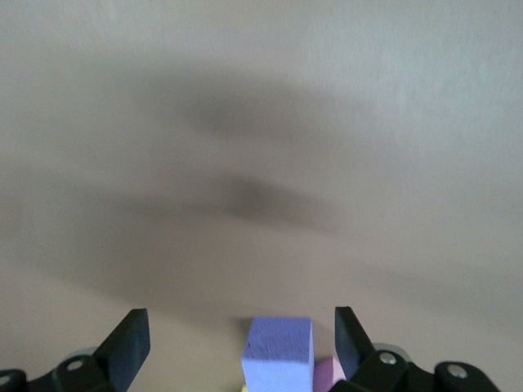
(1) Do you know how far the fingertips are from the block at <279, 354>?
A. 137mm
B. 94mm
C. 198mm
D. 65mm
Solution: A.
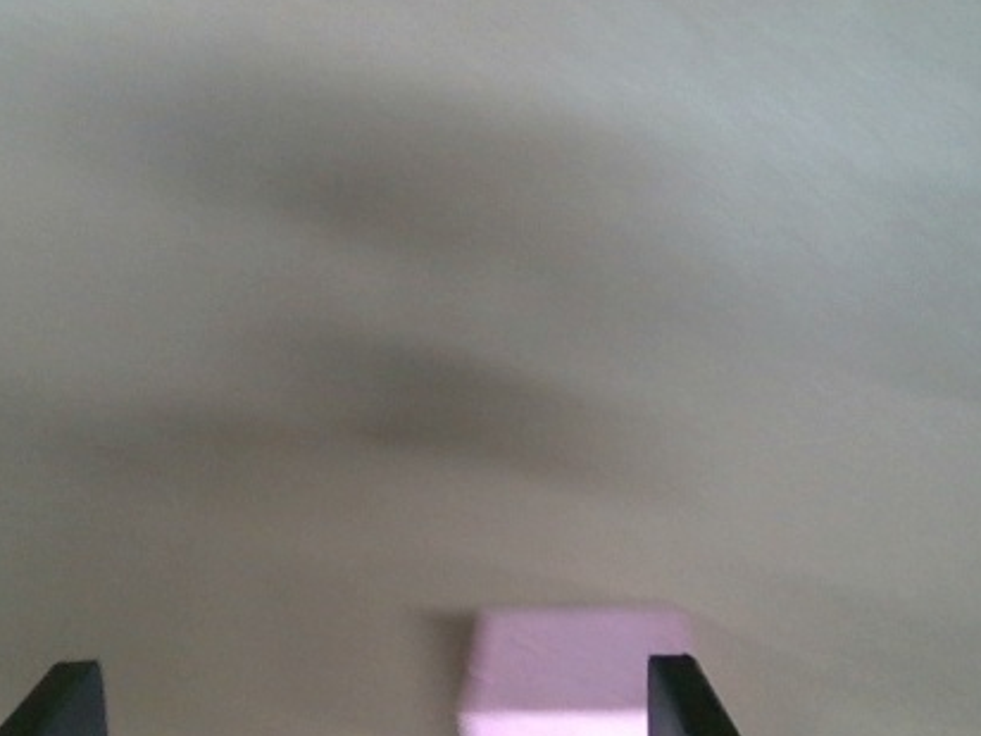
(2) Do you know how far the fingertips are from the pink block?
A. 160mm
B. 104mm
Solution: B.
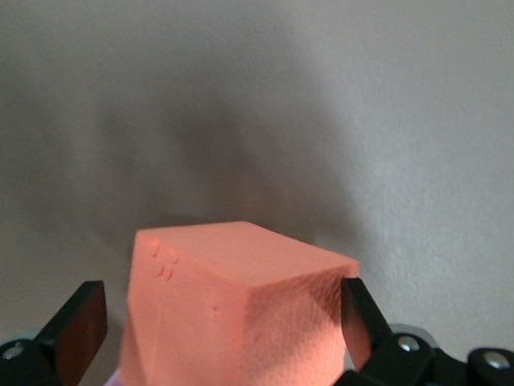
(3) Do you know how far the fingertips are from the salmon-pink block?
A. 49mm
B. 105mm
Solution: A.
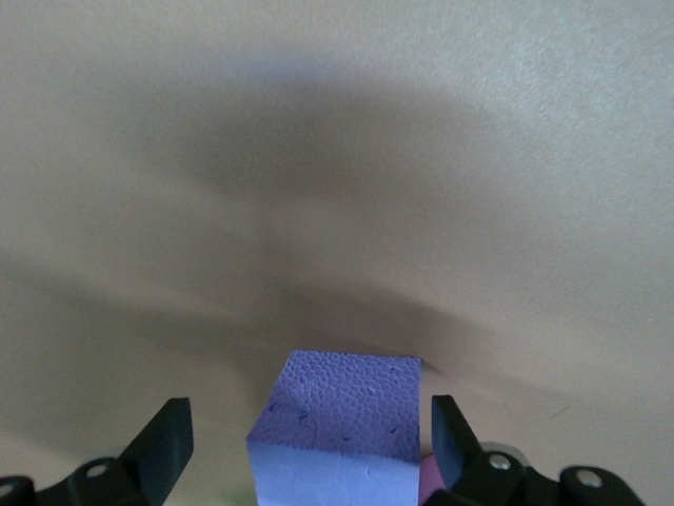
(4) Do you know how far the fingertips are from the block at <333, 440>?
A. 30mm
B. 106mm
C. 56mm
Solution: A.
